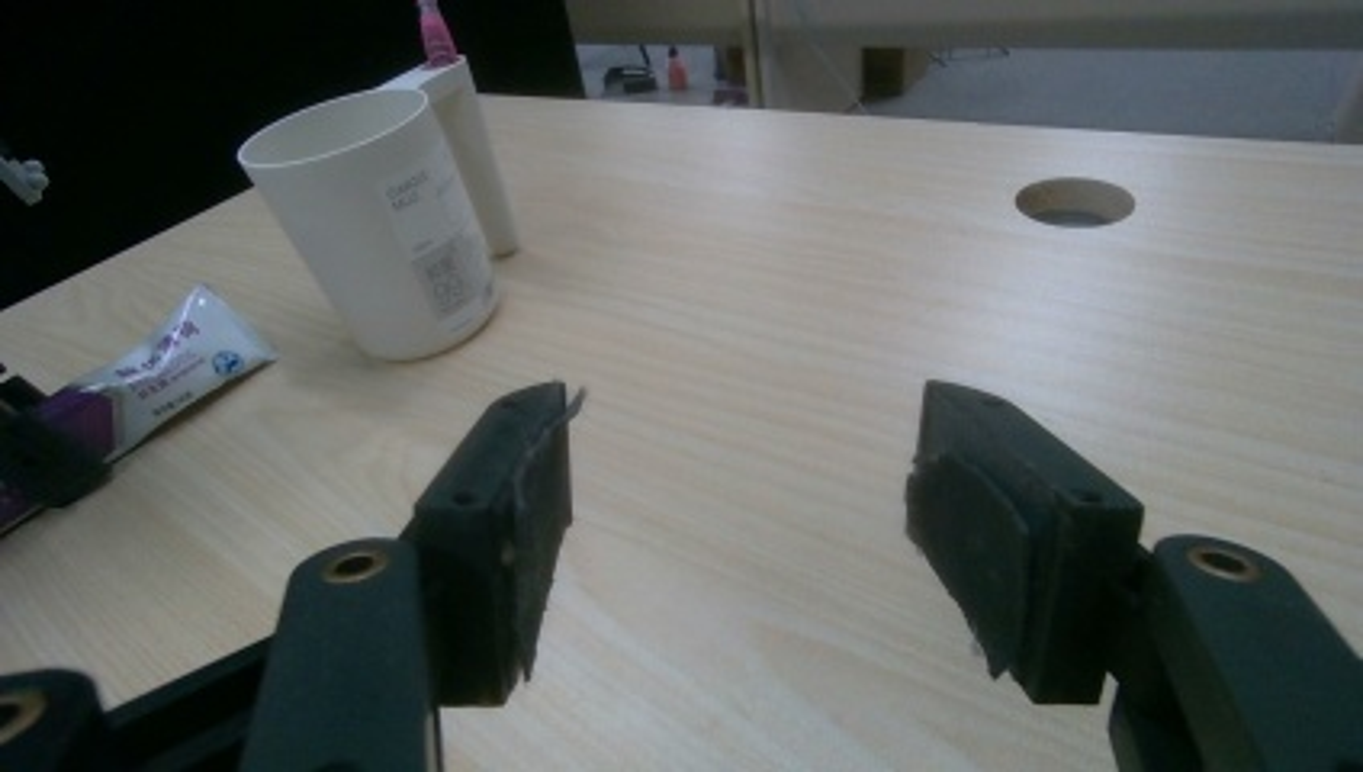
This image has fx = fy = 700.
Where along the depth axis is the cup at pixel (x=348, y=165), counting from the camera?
9.9 inches
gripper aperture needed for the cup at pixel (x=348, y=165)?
2.8 inches
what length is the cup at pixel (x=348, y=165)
4.6 inches
